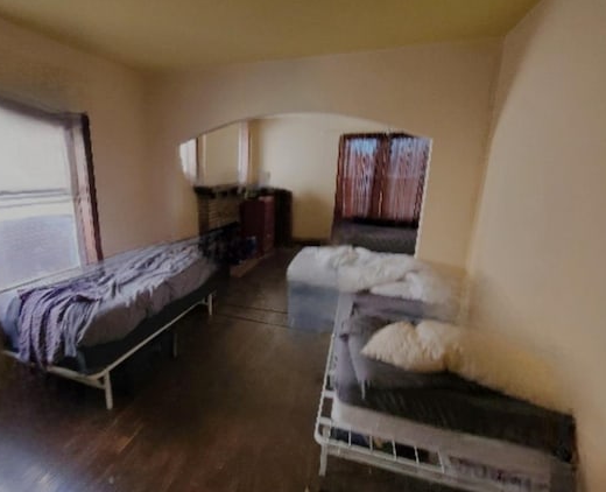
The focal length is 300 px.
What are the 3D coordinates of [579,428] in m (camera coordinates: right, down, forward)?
(0.94, 0.62, 1.11)

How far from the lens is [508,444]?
109 centimetres

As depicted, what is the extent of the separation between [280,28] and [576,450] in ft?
8.45

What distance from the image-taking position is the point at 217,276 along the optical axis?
3111 mm

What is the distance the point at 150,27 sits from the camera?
197cm

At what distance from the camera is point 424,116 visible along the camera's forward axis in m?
2.49

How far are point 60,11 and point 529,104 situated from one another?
9.05 ft

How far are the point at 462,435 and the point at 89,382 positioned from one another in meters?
2.01

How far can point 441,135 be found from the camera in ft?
8.19

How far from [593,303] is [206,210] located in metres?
3.72

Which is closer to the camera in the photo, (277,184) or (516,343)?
(516,343)

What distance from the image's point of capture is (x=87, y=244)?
104 inches

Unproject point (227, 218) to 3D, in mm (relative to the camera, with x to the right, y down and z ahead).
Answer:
(-1162, -416, 4536)

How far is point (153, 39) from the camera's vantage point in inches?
85.1

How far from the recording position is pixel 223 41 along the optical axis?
2.21 m

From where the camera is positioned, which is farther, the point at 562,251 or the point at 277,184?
the point at 277,184

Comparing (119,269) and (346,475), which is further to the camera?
(119,269)

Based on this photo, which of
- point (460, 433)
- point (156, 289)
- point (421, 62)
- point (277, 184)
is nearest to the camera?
point (460, 433)

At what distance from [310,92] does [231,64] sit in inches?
31.8

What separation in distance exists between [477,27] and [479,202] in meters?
1.19

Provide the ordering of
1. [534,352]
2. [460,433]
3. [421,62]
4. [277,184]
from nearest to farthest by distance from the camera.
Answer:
[460,433], [534,352], [421,62], [277,184]

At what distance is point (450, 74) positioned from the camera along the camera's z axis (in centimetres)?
238

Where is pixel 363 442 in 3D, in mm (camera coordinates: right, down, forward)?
(271, 919, 1456)
